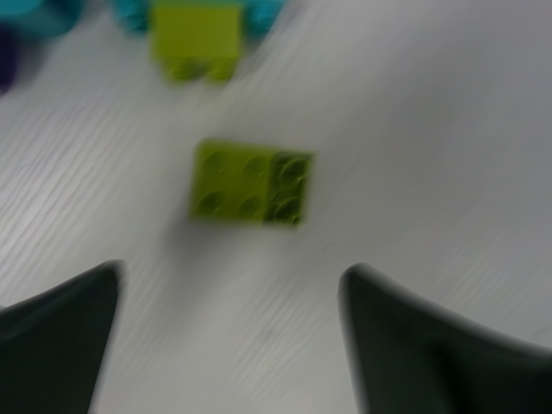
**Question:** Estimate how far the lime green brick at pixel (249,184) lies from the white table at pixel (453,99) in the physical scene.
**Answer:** Roughly 10cm

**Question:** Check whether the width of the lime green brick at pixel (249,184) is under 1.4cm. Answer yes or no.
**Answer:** No

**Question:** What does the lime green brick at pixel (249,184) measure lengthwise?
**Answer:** Roughly 5cm

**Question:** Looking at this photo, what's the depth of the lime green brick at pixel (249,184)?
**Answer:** Roughly 16cm

